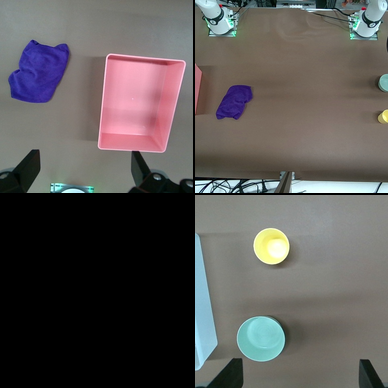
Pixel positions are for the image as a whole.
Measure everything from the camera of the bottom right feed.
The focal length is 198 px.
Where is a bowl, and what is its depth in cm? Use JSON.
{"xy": [261, 339], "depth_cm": 52.2}
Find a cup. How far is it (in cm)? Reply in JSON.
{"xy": [271, 247], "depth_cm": 48.9}
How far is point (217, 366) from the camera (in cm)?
54.9
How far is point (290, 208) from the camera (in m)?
0.493
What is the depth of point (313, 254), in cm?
51.5
